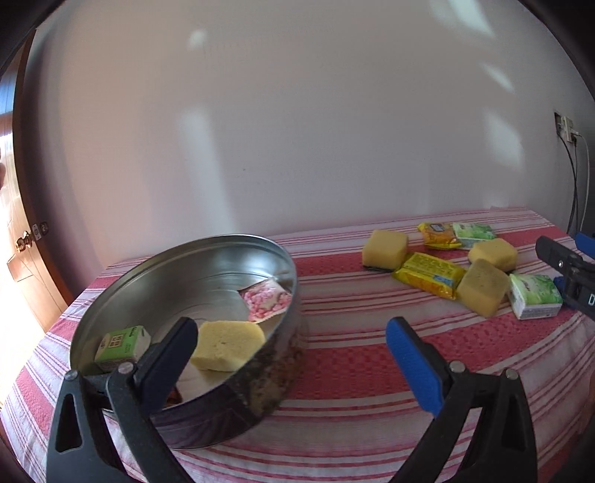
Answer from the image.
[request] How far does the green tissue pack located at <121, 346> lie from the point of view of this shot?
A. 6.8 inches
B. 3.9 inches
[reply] A. 6.8 inches
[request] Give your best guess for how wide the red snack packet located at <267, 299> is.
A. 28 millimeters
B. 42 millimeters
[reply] B. 42 millimeters
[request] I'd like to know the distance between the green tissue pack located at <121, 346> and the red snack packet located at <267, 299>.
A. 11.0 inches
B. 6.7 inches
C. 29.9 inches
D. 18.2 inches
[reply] B. 6.7 inches
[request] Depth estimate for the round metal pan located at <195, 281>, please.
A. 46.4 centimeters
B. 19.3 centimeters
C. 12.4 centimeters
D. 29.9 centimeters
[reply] D. 29.9 centimeters
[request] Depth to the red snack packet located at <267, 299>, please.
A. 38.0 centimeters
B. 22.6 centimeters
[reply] B. 22.6 centimeters
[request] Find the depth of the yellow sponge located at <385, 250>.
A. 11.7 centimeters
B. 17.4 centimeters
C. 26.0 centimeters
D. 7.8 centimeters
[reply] C. 26.0 centimeters
